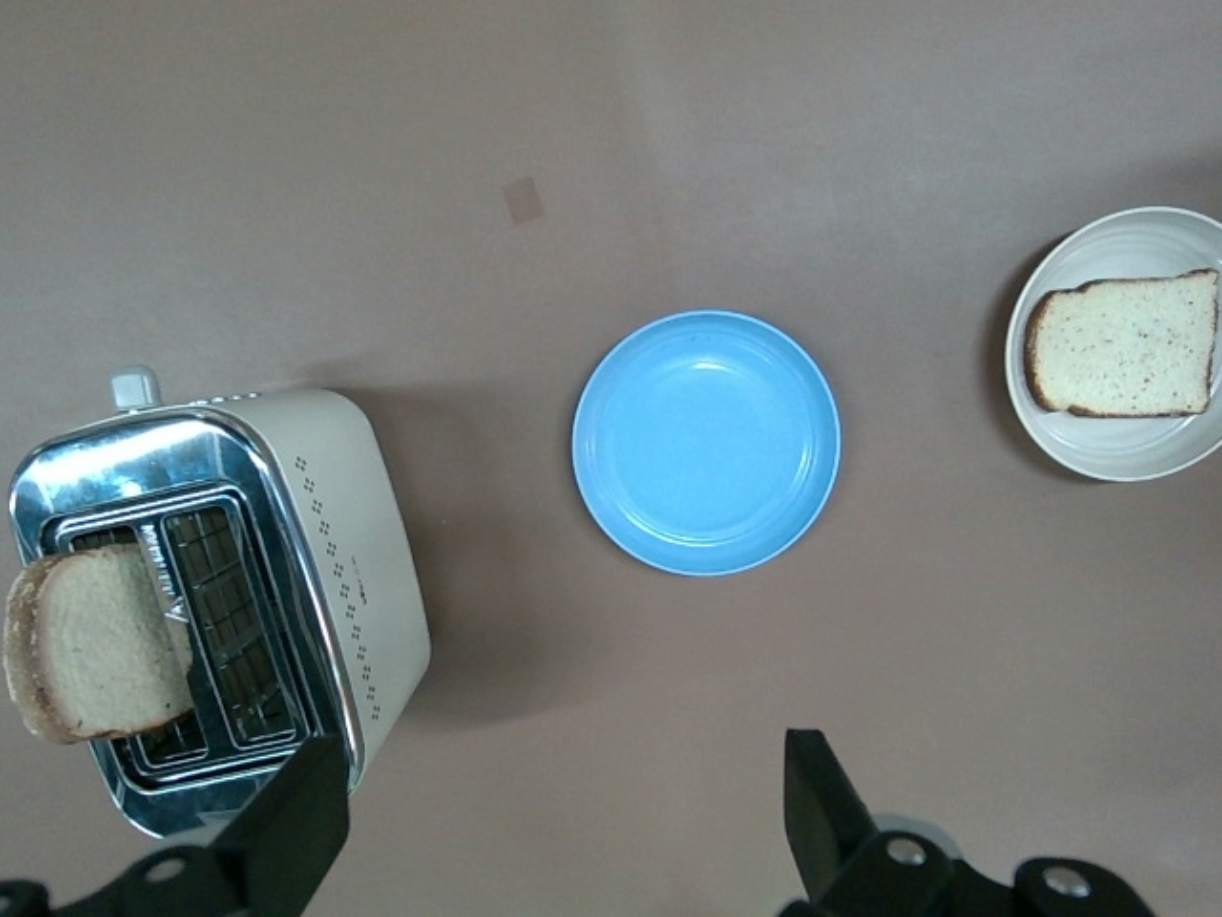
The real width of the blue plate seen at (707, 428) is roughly 0.20 m.
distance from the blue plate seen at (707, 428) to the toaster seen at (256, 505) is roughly 0.31 m
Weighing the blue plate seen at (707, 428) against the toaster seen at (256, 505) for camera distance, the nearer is the toaster.
